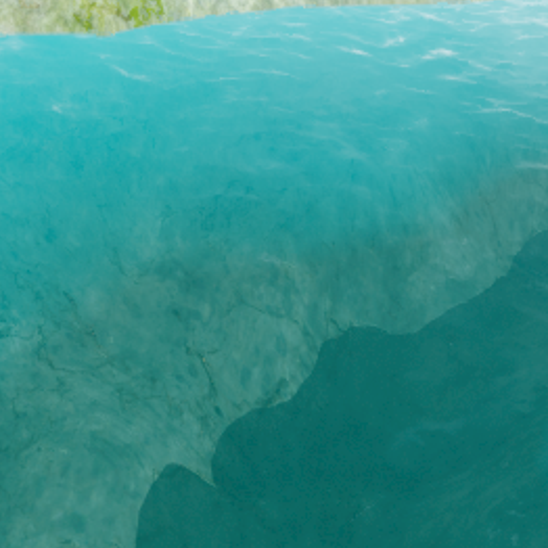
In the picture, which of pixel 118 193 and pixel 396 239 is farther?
pixel 396 239

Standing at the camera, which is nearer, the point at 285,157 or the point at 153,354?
the point at 153,354

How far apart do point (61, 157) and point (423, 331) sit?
1039cm

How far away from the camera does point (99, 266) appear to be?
50.4 feet

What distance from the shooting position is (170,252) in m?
16.4

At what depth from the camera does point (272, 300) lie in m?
16.8

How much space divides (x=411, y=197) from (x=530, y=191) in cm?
630

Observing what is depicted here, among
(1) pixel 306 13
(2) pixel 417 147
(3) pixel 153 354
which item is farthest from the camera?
(1) pixel 306 13

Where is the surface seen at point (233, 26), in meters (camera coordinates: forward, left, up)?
(19.34, 1.21, 7.36)

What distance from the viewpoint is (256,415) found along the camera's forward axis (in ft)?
54.1

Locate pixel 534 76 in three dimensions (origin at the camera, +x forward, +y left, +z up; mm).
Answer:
(22951, -8984, 6884)

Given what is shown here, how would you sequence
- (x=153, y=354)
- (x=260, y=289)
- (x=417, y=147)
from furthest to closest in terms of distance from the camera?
(x=417, y=147) > (x=260, y=289) > (x=153, y=354)

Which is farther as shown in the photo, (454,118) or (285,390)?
(454,118)

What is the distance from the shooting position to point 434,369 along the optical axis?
1786 centimetres

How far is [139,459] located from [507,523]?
6900 millimetres

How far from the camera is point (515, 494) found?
12705mm

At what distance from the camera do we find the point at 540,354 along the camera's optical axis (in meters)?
16.2

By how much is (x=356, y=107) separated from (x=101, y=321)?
9853 millimetres

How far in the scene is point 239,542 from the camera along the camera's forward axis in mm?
14512

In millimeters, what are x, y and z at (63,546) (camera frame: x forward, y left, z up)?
(11732, 3622, -4653)

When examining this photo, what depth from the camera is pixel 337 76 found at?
66.4 feet

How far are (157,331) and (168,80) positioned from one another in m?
6.92

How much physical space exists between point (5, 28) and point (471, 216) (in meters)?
14.1
